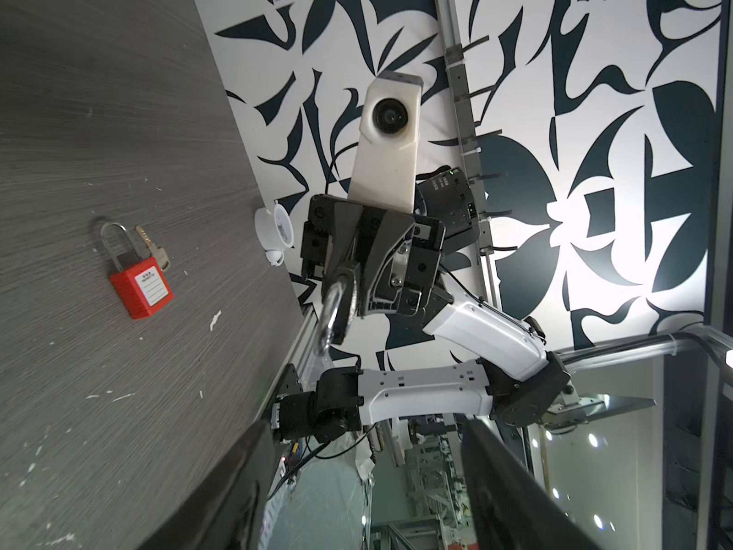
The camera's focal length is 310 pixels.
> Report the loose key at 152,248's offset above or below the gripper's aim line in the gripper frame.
down by 50 mm
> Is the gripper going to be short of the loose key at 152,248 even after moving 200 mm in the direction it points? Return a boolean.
true
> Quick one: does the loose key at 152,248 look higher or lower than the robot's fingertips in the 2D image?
higher
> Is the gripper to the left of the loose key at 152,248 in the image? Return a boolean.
false
